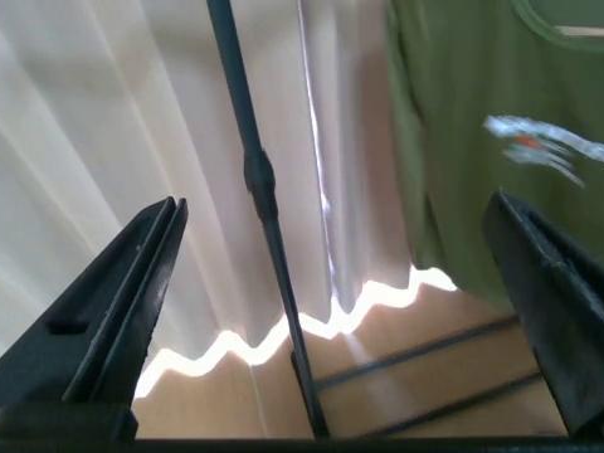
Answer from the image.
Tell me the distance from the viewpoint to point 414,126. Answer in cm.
54.1 centimetres, roughly.
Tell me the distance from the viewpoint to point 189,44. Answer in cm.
54.0 centimetres, roughly.
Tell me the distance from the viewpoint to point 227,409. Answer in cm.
104.1 centimetres, roughly.
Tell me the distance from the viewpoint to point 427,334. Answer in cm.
112.3 centimetres, roughly.
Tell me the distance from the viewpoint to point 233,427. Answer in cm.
101.3 centimetres, roughly.
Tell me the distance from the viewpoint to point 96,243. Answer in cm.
71.9 centimetres, roughly.
